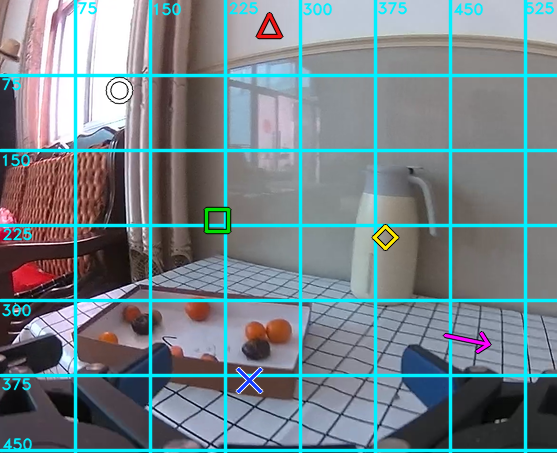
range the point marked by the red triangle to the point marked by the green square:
0.577 m
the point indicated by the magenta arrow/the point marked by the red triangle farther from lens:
the point marked by the red triangle
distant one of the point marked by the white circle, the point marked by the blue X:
the point marked by the white circle
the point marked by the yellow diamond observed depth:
0.653 m
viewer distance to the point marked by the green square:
1.031 m
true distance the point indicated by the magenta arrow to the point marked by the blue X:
0.402 m
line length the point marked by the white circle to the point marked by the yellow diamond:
1.343 m
